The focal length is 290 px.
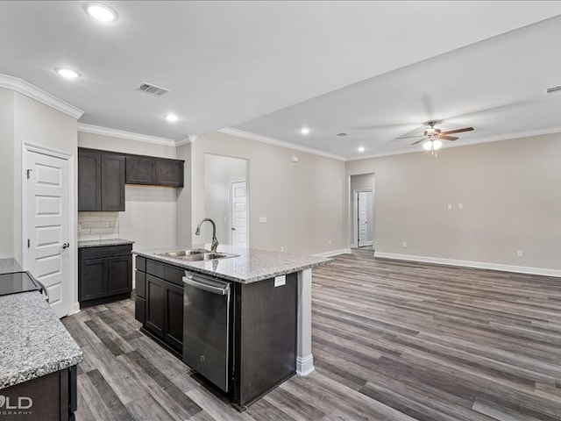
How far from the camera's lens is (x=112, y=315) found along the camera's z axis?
3850mm

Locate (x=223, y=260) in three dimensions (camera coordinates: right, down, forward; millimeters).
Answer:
(-518, 462, 2652)

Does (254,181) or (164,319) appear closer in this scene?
(164,319)

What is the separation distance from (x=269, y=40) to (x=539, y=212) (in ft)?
21.8

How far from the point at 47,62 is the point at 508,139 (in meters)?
7.88

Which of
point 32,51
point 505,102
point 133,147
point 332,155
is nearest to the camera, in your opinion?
point 32,51

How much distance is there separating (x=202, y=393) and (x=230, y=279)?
97cm

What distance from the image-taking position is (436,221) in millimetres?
7223

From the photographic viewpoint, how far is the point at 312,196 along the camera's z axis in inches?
301

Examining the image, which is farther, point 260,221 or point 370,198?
point 370,198

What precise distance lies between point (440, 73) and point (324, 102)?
1482mm

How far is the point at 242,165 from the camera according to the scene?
7.41 m

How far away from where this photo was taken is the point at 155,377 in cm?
242

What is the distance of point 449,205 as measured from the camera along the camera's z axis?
7016 mm

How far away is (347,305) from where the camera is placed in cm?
418

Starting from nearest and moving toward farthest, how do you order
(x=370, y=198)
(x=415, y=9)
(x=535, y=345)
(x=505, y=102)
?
(x=415, y=9)
(x=535, y=345)
(x=505, y=102)
(x=370, y=198)

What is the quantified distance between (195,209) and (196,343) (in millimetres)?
3174

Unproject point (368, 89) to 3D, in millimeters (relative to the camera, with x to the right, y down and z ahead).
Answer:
(1145, -1566, 3762)

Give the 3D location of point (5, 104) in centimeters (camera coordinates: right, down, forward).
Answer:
(-282, -108, 297)

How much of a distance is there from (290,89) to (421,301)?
3562mm

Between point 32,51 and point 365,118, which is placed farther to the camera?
point 365,118

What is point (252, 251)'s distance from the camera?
3.30m

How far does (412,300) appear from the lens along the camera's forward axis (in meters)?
4.39
